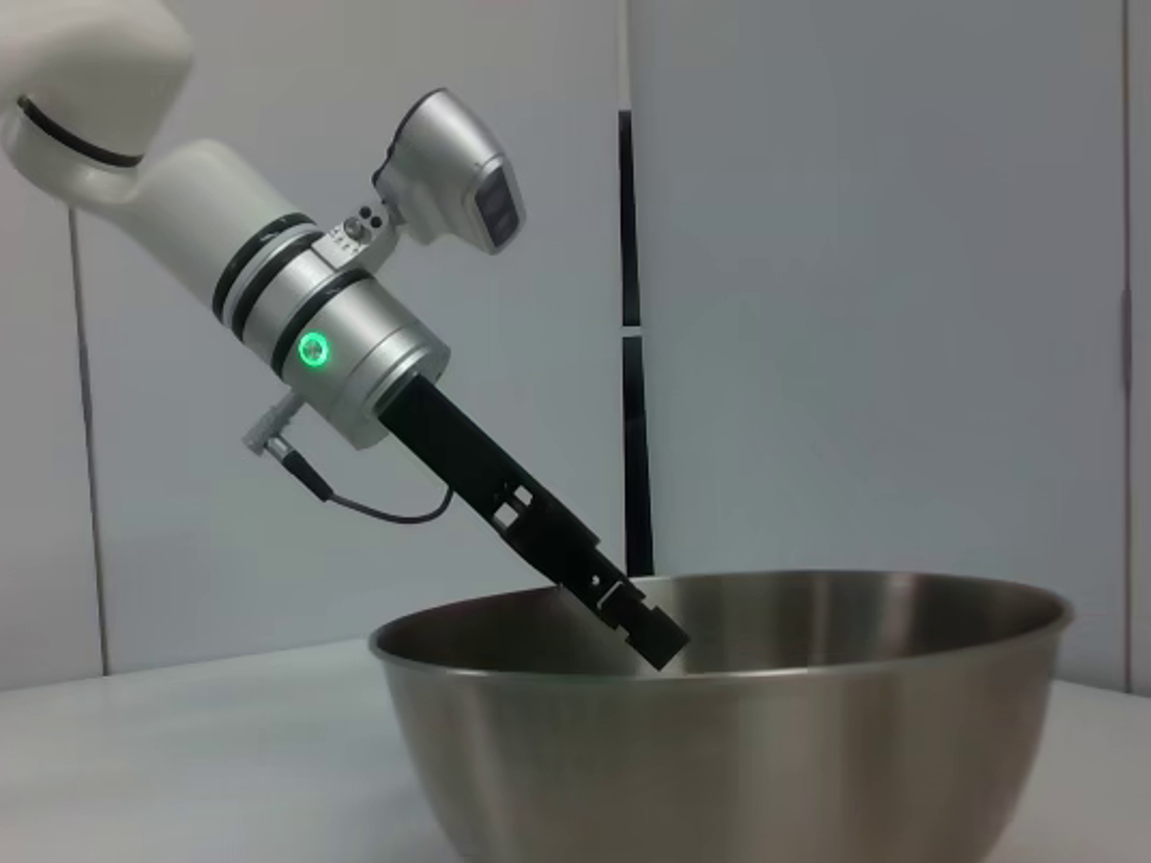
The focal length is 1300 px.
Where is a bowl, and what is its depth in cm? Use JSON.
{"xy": [741, 752], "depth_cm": 35.8}
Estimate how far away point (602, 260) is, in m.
1.008
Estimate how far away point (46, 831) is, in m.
0.564
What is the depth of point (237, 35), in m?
0.857
